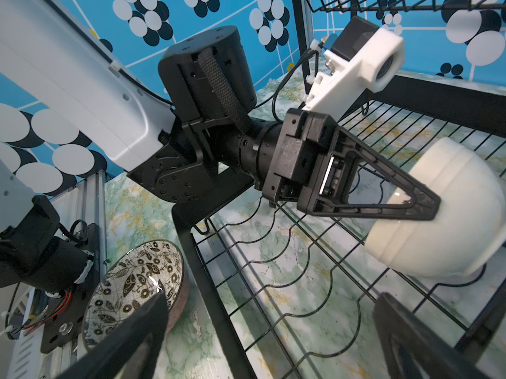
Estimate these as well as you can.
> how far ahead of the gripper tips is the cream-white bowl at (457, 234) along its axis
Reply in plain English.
The forward distance from the fingertips along the gripper's pointing direction to the cream-white bowl at (457, 234) is 1.9 in.
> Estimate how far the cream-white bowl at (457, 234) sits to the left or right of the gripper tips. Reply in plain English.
The off-center distance of the cream-white bowl at (457, 234) from the gripper centerline is 4.9 in right.
